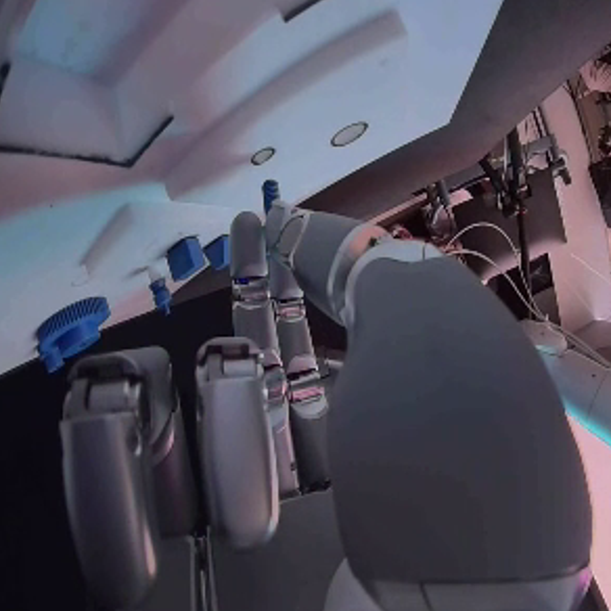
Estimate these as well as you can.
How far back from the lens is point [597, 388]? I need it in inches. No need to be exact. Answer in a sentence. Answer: From the viewpoint of this photo, point [597, 388] is 12 in away.
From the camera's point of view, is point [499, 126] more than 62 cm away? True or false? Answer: false
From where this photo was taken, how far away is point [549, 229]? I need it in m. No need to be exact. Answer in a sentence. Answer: Point [549, 229] has a depth from the camera of 1.17 m.
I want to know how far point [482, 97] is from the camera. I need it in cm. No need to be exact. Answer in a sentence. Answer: Seen from the camera, point [482, 97] lies at a depth of 19 cm.
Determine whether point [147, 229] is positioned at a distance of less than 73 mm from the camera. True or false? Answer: false
